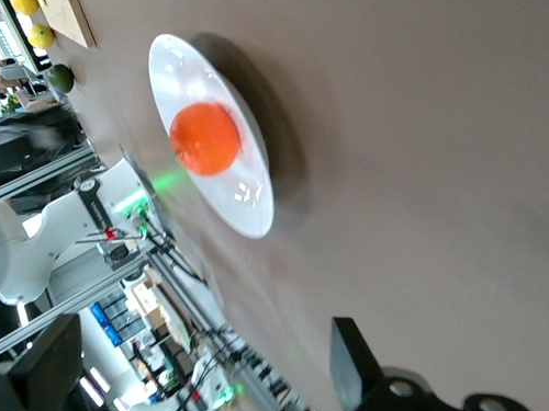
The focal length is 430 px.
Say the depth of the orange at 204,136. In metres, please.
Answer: Approx. 0.396 metres.
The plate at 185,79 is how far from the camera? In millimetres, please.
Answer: Approx. 442 millimetres.
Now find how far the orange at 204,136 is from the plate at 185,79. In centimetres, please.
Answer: Approx. 8.2 centimetres.
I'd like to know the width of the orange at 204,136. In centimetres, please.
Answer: Approx. 6.6 centimetres.
